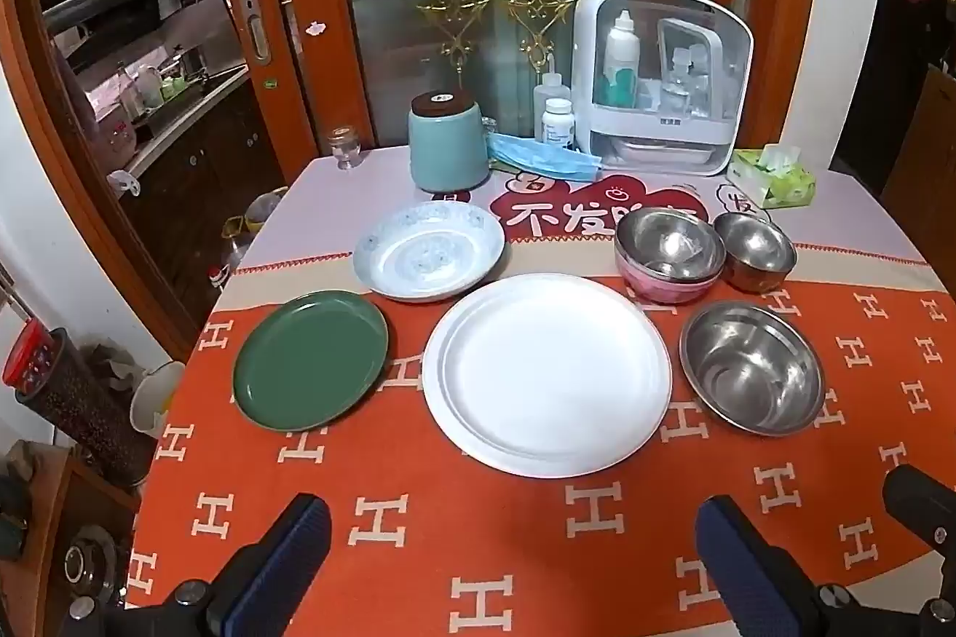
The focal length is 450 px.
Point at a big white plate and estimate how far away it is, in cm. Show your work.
Location: (545, 374)
Edge pixels: (422, 376), (671, 376)
Span in pixels = 671 - 422 = 249 px
Actual span: about 22.4 cm
Depth = focal length * actual span / span in pixels = 450 * 22.4 / 249 = 40.5 cm
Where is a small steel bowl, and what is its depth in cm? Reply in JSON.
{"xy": [751, 368], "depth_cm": 40.3}
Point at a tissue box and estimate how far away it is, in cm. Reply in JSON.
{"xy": [788, 187], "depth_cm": 54.8}
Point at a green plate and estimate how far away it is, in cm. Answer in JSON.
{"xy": [314, 354], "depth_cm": 43.0}
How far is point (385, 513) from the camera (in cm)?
33.9
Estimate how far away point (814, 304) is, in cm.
46.3
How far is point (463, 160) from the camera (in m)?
0.56
